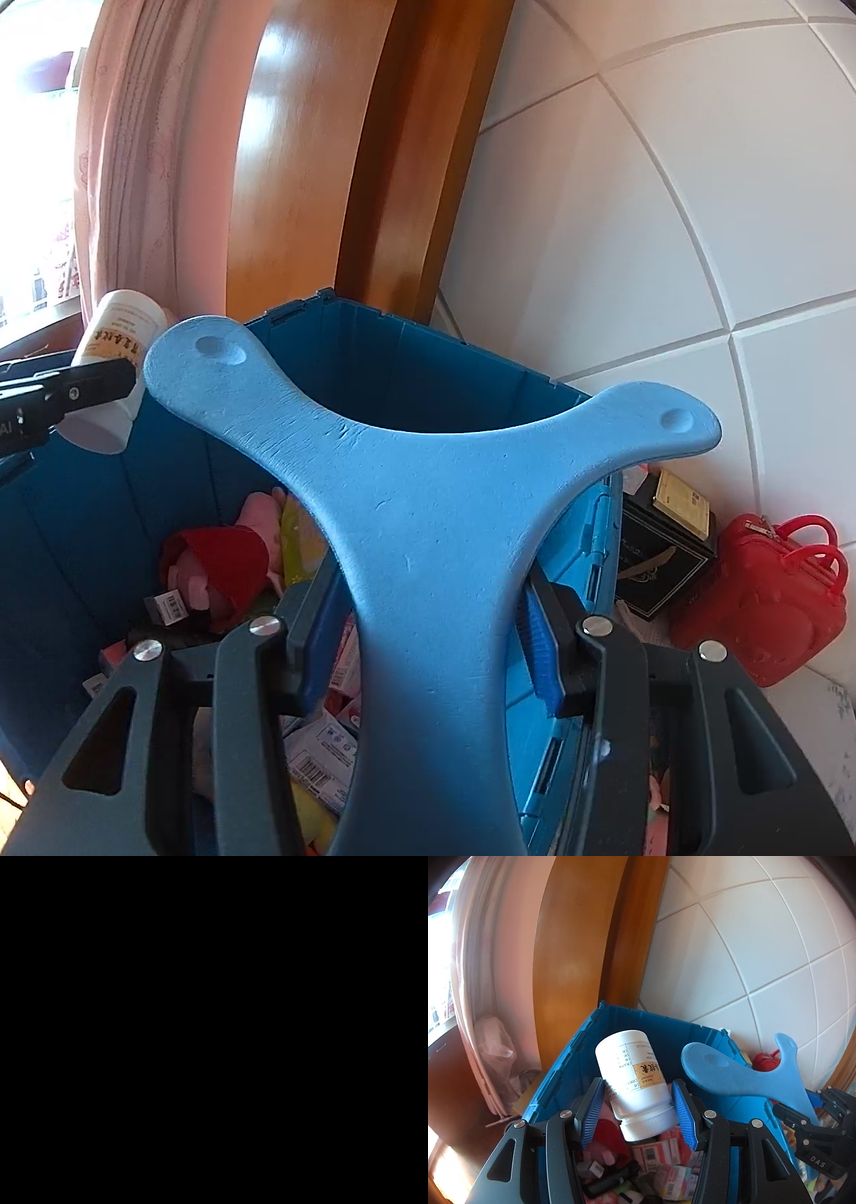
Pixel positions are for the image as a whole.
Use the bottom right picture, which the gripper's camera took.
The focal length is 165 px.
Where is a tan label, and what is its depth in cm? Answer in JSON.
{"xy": [649, 1074], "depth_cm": 11.0}
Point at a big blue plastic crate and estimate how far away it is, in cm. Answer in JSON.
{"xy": [578, 1059], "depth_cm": 27.5}
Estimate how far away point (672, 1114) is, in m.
0.101
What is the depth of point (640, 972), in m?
0.499
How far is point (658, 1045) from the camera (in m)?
0.527
